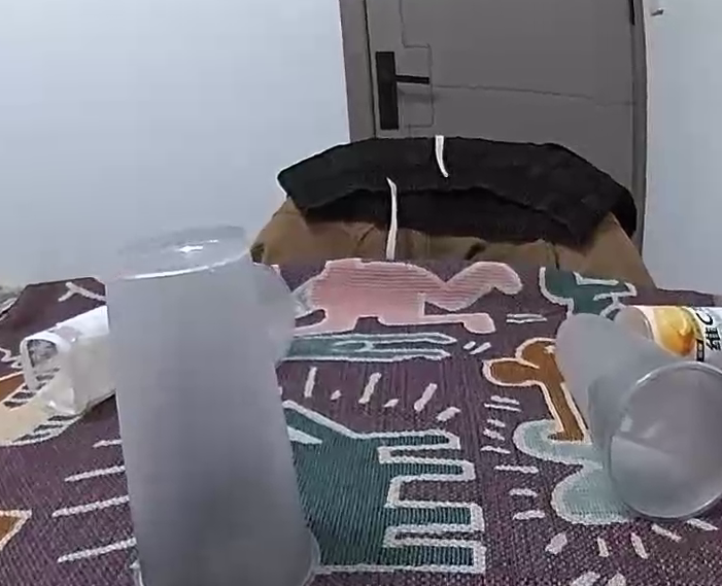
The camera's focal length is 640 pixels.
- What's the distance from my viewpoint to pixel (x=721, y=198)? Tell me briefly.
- About 1.36 meters from the camera.
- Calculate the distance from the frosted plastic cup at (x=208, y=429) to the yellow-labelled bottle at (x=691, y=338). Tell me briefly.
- Approximately 0.38 meters.
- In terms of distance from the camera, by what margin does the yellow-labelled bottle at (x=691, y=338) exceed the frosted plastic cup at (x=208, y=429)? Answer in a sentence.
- It's 0.21 meters farther away.
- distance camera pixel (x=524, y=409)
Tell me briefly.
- Approximately 0.42 meters.
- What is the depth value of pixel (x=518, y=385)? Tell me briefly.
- Roughly 0.46 meters from the viewpoint.
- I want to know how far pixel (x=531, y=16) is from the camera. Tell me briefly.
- Maybe 1.74 meters.
